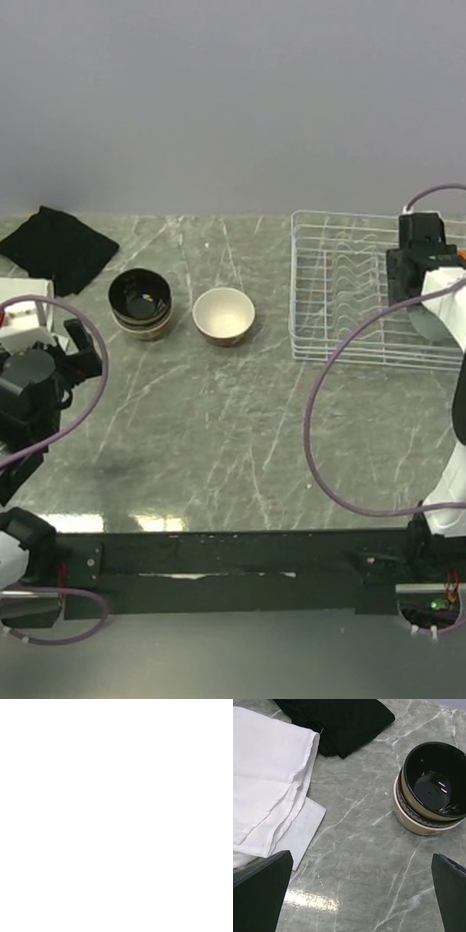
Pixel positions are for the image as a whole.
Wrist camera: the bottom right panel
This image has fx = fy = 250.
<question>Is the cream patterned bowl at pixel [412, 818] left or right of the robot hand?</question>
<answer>The answer is right.</answer>
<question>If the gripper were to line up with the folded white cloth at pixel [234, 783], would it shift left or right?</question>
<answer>My answer: left.</answer>
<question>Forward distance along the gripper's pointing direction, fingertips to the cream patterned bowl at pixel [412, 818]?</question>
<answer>The cream patterned bowl at pixel [412, 818] is 0.143 m ahead.</answer>
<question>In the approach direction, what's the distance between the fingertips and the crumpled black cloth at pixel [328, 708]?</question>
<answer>About 0.371 m.</answer>
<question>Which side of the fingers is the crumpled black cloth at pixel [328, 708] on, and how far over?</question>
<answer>Approximately 0.076 m left.</answer>
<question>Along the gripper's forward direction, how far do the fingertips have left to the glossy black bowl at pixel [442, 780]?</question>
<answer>0.204 m from the fingertips.</answer>
